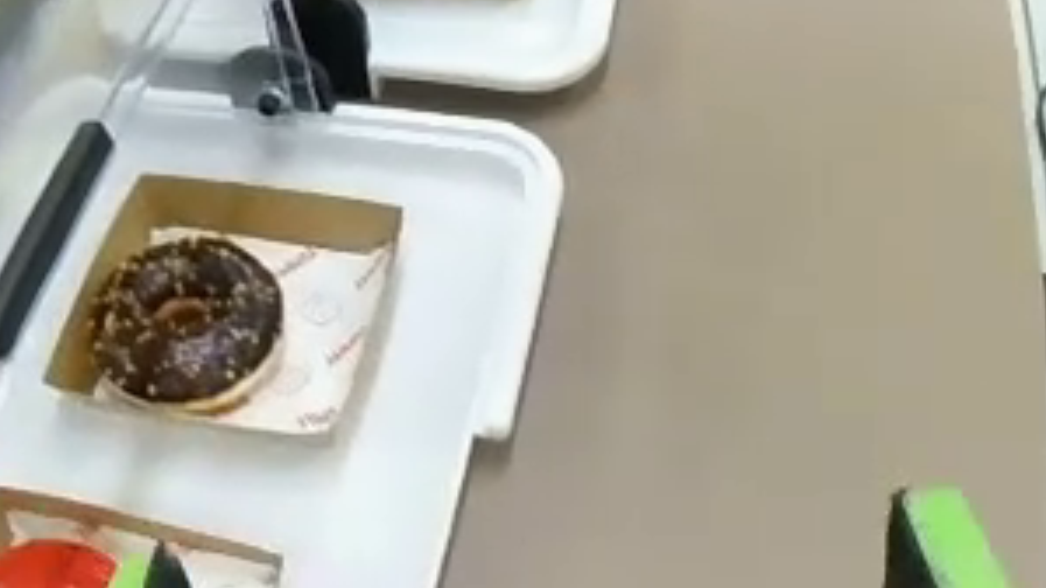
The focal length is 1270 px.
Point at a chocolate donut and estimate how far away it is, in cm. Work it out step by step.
Location: (187, 327)
Opposite edges: (92, 323), (281, 323)
Span in pixels = 281 - 92 = 189 px
Physical span ≈ 9.1 cm
Depth = focal length × physical span / span in pixels = 1270 × 9.1 / 189 = 61.1 cm
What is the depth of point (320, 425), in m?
0.557
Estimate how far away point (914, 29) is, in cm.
76.2
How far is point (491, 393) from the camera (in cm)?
55.9
